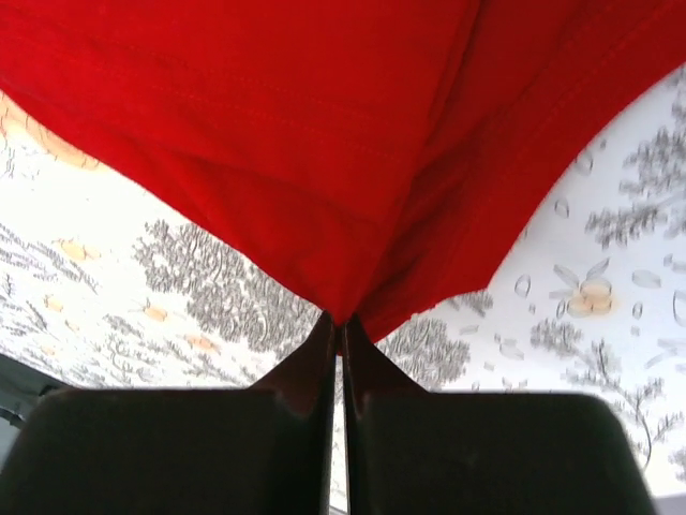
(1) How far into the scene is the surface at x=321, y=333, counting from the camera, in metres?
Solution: 0.117
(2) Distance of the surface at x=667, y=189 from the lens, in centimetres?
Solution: 11.1
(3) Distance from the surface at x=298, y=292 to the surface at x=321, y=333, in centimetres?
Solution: 4.7
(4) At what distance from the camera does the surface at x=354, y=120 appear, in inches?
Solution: 4.6
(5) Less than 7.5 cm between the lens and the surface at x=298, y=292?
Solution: No.
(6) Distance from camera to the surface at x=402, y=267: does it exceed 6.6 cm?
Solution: Yes.
